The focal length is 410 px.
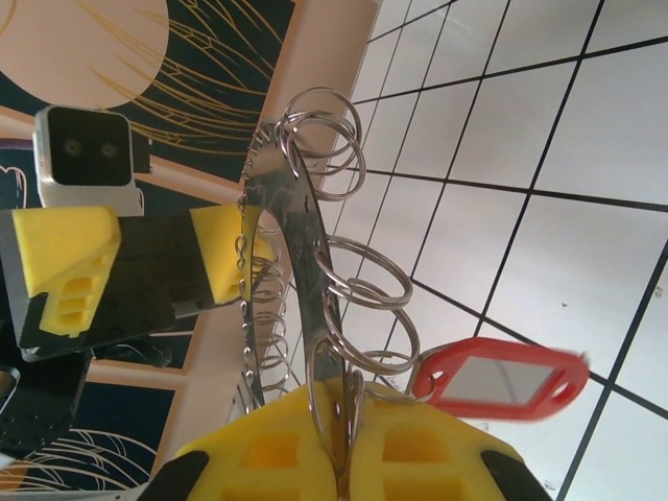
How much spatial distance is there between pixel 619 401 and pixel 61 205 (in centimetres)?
31.7

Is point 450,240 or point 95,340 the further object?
point 450,240

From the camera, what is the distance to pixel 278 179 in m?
0.12

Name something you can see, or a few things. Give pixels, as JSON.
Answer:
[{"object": "red-tagged key", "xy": [500, 379]}]

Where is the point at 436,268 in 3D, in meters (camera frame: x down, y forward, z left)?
(0.013, 0.373, -0.093)

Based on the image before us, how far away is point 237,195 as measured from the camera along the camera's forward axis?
70.3 cm

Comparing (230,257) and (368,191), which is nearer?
(230,257)

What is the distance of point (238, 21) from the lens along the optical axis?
2.112 ft

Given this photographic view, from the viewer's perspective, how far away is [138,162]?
246 mm

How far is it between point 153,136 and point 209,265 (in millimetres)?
498

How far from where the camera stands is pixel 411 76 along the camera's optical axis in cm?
49.4

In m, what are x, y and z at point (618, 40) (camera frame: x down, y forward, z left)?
(-0.141, 0.269, -0.188)

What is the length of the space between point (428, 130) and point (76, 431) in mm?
746

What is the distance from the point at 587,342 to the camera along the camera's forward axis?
0.24 metres

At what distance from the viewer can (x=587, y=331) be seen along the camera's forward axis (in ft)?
0.79

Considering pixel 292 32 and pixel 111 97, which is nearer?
pixel 111 97

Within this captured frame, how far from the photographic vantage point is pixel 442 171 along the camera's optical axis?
40.1cm
